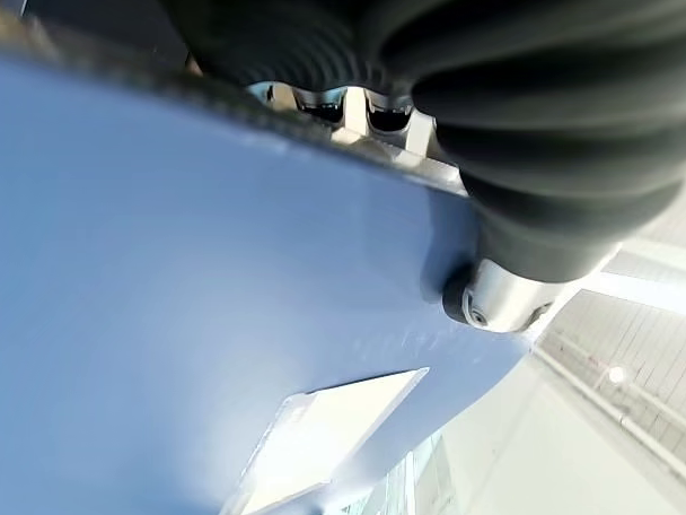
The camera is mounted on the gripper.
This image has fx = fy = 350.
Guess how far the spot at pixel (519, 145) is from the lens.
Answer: Close to 0.053 metres.
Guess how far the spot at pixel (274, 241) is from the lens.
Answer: Close to 0.082 metres.
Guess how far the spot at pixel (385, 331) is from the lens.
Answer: Close to 0.119 metres.
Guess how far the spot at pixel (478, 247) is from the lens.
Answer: Close to 0.087 metres.
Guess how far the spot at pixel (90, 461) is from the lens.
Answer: Close to 0.107 metres.
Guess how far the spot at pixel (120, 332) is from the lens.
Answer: Close to 0.082 metres.
